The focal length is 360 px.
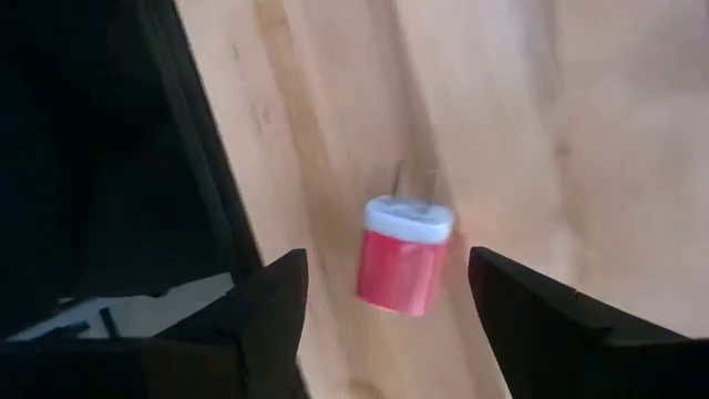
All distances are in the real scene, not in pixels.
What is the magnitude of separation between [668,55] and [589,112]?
2.6 cm

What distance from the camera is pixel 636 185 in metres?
0.120

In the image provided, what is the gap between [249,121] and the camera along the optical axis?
0.531ft

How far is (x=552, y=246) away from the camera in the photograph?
0.132 meters

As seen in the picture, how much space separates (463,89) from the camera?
5.17 inches

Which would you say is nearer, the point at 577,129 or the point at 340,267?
the point at 577,129

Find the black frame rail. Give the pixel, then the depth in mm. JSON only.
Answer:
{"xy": [189, 144], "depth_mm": 173}

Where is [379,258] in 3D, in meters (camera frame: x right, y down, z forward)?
(0.006, 0.020, 0.122)

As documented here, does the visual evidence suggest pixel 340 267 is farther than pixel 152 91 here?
No

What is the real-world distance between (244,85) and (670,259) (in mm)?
177

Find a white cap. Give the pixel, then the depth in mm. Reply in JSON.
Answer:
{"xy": [408, 220], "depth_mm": 117}

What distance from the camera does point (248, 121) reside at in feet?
0.531

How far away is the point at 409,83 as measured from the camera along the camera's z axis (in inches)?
5.39

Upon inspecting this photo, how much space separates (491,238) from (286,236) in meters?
0.090

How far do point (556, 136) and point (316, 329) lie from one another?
133 millimetres

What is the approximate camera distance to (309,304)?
0.561ft

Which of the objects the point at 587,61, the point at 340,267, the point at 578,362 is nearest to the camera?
the point at 578,362

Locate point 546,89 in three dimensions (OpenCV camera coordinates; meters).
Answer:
(0.064, -0.038, 0.123)

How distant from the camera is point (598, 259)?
5.04 inches
